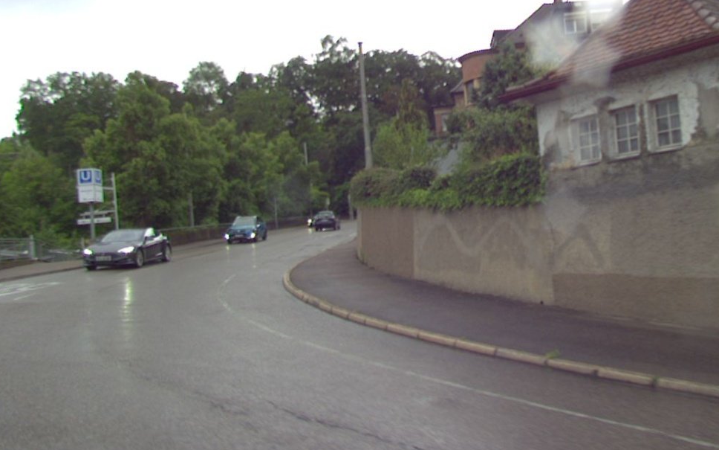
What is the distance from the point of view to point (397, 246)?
18445mm

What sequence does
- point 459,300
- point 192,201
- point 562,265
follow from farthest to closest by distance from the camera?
1. point 192,201
2. point 459,300
3. point 562,265

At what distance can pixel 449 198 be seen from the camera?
15935mm

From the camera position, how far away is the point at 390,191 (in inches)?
742

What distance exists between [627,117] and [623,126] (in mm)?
199

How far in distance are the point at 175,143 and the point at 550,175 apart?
3513 centimetres

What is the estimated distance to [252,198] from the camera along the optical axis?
6447 cm

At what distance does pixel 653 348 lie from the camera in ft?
30.8

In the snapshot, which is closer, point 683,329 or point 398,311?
point 683,329

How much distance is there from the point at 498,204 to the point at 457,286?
225cm

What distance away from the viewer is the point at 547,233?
1306cm

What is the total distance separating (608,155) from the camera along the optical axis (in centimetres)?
1188

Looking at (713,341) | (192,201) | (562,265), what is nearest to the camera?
(713,341)

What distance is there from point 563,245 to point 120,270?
20175mm

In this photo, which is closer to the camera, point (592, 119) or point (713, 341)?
point (713, 341)

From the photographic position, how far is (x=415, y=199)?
680 inches

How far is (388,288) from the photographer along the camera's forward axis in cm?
1669

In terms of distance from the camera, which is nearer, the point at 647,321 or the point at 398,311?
the point at 647,321

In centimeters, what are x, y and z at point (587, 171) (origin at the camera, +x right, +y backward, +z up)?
(384, -1214, 87)

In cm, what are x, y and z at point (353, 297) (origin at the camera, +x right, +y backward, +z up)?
(-9, -1563, -147)

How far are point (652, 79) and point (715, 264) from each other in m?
2.92

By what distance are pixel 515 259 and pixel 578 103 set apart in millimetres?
3146

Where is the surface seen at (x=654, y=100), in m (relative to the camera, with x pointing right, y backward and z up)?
(4.64, -11.29, 1.89)
